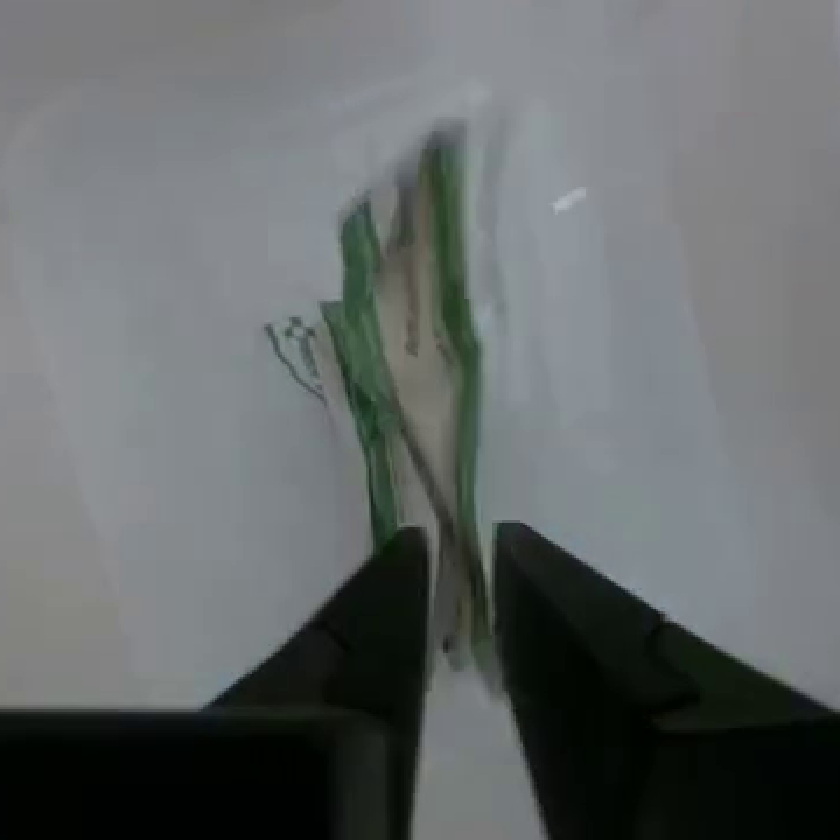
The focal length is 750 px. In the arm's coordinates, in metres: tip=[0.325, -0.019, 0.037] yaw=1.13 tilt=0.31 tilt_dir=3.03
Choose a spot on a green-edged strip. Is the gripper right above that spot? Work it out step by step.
Green-edged strip: at (418, 386)
Where the gripper would land: (459, 509)
Offset right in the image ≈ -0.008 m
Offset up in the image ≈ 0.023 m
Image right, in the arm's axes = (cos(yaw), sin(yaw)) = (cos(1.13), sin(1.13)) = (0.427, 0.904)
Image up, in the arm's axes = (-sin(yaw), cos(yaw)) = (-0.904, 0.427)
Move = offset right * image right + offset up * image up = -0.008 * (0.427, 0.904) + 0.023 * (-0.904, 0.427) = (-0.024, 0.003) m
New position = tip + move = (0.325, -0.019) + (-0.024, 0.003) = (0.301, -0.016) m
Length of the move = sqrt((-0.024)^2 + 0.003^2) = 0.024 m
Lined up (within 0.02 m)? 0.024 >= 0.02, so no
